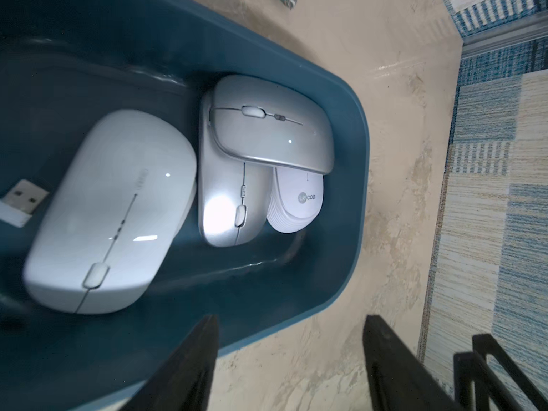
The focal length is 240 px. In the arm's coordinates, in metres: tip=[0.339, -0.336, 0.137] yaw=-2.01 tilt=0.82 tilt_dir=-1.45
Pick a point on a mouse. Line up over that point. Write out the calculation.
Mouse: at (123, 199)
Going straight down, the gripper lands at: (192, 255)
Gap right in the picture ≈ -0.043 m
Gap up in the picture ≈ 0.045 m
Picture right, in the arm's axes = (cos(yaw), sin(yaw)) = (cos(-2.01), sin(-2.01)) = (-0.425, -0.905)
Picture up, in the arm's axes = (-sin(yaw), cos(yaw)) = (0.905, -0.425)
Move = gap right × picture right + gap up × picture up = -0.043 × (-0.425, -0.905) + 0.045 × (0.905, -0.425) = (0.059, 0.020) m
New position = tip + move = (0.339, -0.336) + (0.059, 0.020) = (0.398, -0.316) m
Length of the move = √(0.059² + 0.020²) = 0.062 m
Lined up already (within 0.02 m)? 0.062 ≥ 0.02, so no
